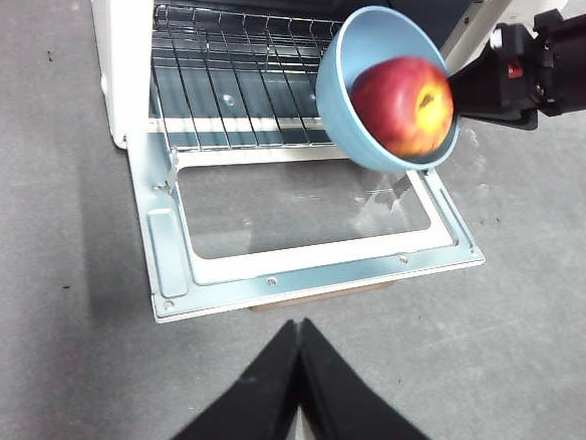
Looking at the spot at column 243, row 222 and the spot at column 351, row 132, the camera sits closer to the spot at column 351, row 132.
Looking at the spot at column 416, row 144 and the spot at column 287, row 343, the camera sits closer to the spot at column 287, row 343.
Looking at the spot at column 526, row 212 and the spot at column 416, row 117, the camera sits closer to the spot at column 416, row 117.
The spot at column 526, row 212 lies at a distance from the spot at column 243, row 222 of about 14 inches.
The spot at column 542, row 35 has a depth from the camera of 12 inches.
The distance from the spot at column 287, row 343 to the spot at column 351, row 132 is 10 inches.
